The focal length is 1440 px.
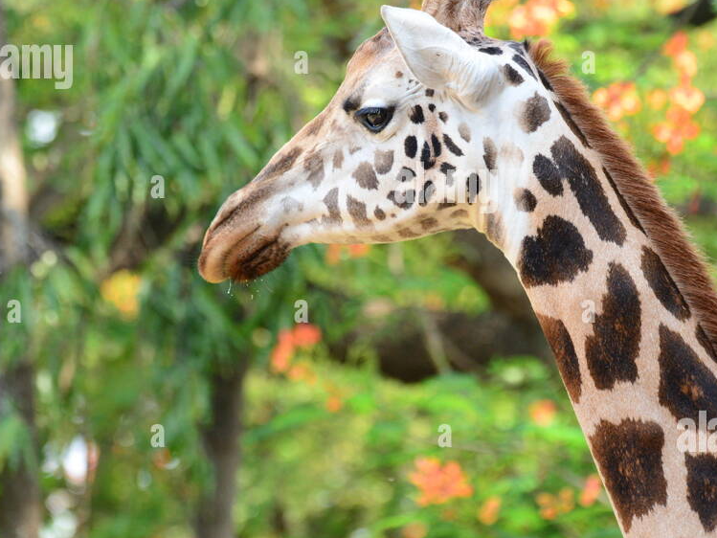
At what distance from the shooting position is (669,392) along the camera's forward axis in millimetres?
3597

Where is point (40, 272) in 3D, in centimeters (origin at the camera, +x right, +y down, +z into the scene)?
(-180, 2, 832)

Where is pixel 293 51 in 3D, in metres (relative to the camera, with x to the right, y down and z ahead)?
(-0.41, -1.38, 9.17)

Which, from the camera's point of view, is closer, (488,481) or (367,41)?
(367,41)

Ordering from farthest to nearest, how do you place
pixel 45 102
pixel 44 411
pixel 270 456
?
pixel 270 456 > pixel 45 102 > pixel 44 411

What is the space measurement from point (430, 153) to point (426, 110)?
0.11 meters

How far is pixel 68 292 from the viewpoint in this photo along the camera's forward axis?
8027 mm

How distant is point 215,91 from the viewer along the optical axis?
8.50 meters

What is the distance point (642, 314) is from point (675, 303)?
0.09 metres

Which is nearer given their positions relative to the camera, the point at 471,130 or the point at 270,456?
the point at 471,130

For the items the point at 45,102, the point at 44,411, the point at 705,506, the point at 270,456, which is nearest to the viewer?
the point at 705,506

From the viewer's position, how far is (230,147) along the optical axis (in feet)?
27.1

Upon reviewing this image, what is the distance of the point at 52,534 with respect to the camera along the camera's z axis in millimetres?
11457

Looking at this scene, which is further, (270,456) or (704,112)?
(270,456)

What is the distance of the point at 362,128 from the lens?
3.89 m

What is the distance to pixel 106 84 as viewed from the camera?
8.55 meters

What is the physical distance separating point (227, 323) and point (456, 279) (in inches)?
87.2

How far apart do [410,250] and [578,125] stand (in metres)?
6.43

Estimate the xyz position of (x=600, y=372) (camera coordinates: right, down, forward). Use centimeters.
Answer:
(62, 27, 367)

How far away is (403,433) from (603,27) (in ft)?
9.46

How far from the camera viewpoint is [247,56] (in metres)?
8.79

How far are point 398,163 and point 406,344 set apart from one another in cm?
691

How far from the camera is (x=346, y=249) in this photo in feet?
29.0
